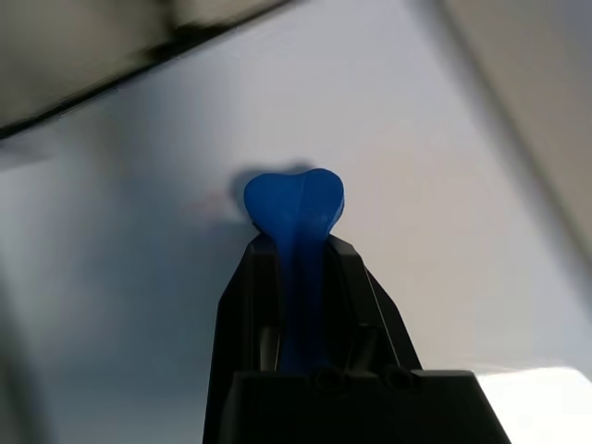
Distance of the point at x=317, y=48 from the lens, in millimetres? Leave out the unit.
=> 174
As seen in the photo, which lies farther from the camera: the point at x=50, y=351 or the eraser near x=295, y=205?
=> point at x=50, y=351
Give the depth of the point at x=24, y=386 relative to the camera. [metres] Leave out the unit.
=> 0.157
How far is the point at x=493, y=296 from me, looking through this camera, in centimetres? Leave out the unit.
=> 16.6
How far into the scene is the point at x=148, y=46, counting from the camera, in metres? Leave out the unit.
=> 0.175
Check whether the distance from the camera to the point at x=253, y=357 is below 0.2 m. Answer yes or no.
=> yes
